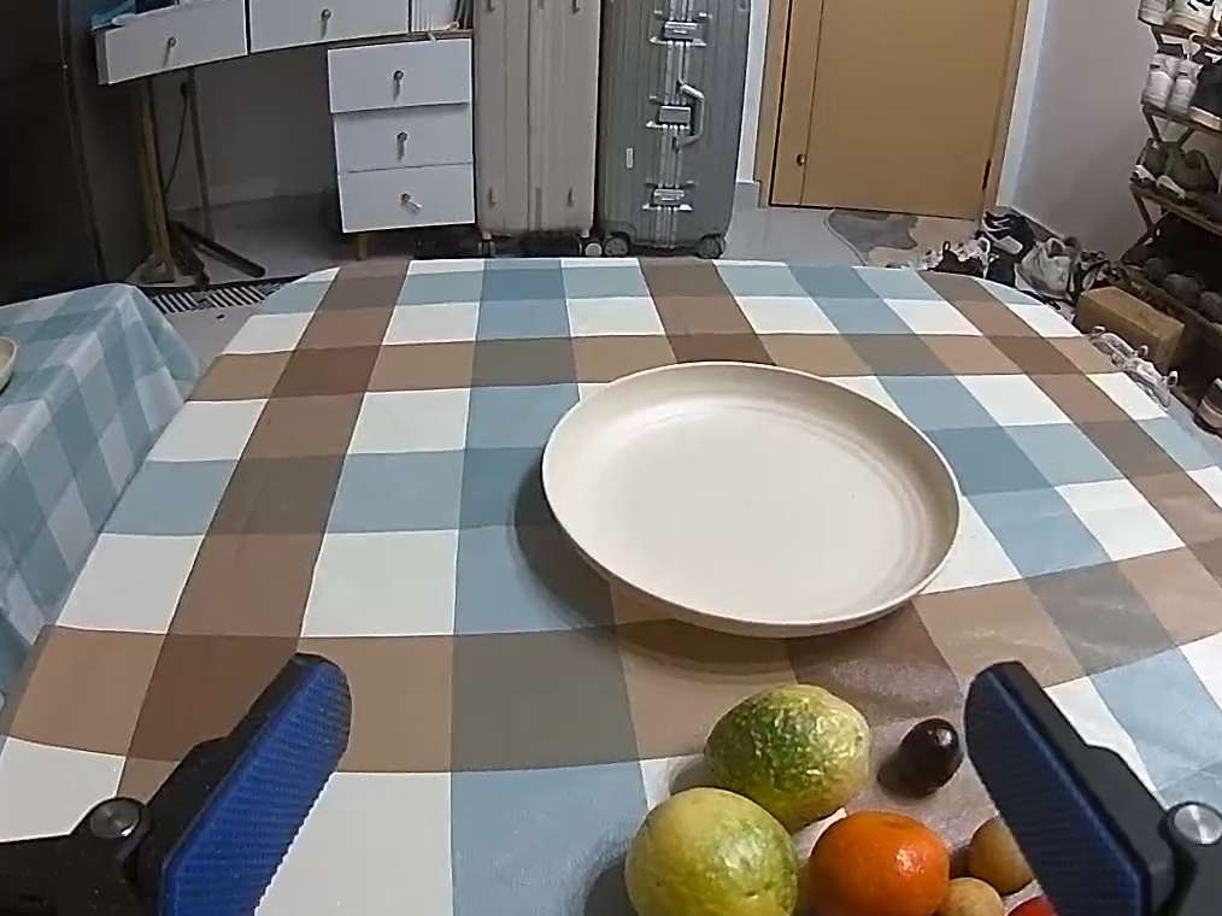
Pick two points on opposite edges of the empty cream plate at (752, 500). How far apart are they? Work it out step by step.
Real span: about 19.7 cm
Edges: (550, 438), (945, 556)
Span in the image = sqrt((945 - 550)^2 + (556 - 438)^2) = 412 px
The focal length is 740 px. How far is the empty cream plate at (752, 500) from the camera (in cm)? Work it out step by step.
Distance = focal length * real span / span in the image = 740 * 19.7 / 412 = 35.4 cm
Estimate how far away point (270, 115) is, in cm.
188.7
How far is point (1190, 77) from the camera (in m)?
1.231
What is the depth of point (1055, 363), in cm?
53.2
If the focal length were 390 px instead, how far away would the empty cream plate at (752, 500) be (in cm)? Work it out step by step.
Distance = focal length * real span / span in the image = 390 * 19.7 / 412 = 18.6 cm
